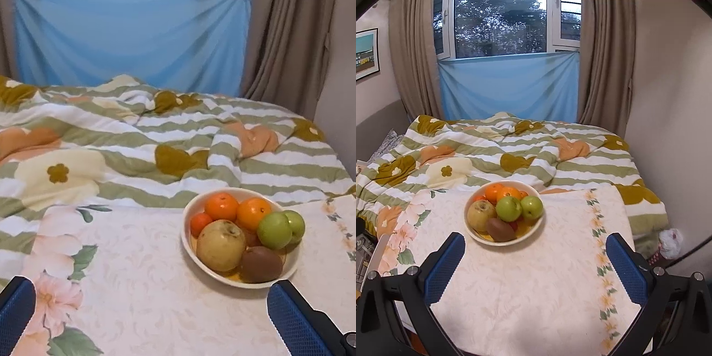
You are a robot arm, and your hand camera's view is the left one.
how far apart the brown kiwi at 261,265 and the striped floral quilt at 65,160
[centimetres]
65.5 centimetres
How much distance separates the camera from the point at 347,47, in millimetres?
1075 millimetres
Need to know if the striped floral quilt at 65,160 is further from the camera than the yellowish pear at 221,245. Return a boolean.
true
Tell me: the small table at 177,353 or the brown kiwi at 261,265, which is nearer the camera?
the small table
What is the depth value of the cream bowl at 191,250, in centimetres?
38.4 centimetres
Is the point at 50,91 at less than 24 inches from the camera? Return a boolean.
false
